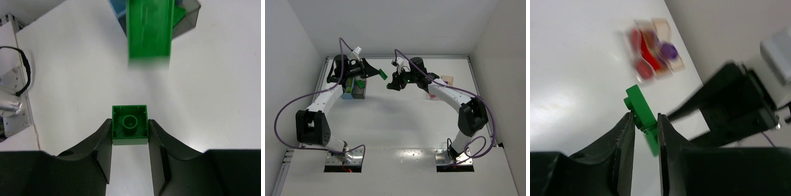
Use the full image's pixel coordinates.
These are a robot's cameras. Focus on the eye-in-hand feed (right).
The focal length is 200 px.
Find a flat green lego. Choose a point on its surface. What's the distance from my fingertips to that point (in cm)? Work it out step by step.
Where the fingertips would meet: at (646, 117), depth ≈ 14.9 cm
Flat green lego: at (641, 116), depth ≈ 13.8 cm
Forward = object depth - fingertip depth = 13.8 - 14.9 = -1.1 cm
Right of the fingertips ≈ -0.3 cm
Down from the fingertips ≈ -0.2 cm
Total distance = √(forward² + right² + down²) = √((-1.1)² + (-0.3)² + (-0.2)²) = 1.2 cm
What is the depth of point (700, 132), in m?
0.74
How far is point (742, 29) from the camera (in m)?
0.73
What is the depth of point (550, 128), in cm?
34.8
